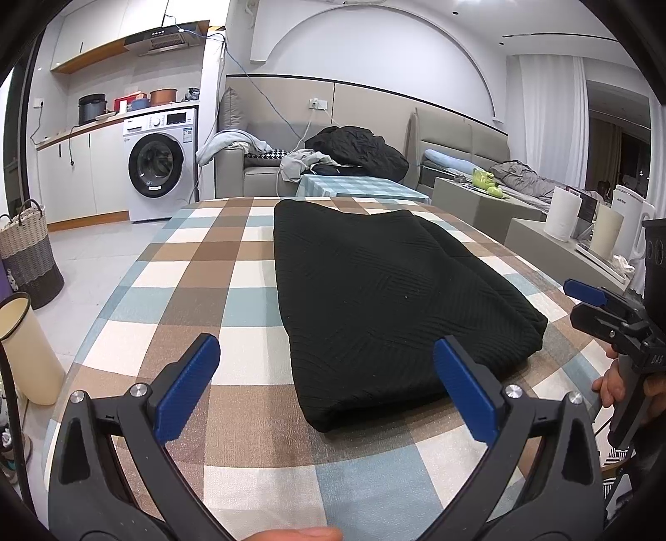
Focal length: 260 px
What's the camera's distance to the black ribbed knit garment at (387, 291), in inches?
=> It's about 10.9 in away.
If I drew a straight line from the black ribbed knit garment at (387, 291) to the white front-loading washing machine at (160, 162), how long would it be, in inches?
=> The distance is about 86.8 in.
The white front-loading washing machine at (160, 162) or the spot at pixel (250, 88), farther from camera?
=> The spot at pixel (250, 88) is deeper.
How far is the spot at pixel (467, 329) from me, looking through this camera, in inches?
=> Looks like 8.8 in.
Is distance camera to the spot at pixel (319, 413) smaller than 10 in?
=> Yes
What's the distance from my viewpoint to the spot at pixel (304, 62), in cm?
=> Around 201.4 cm.
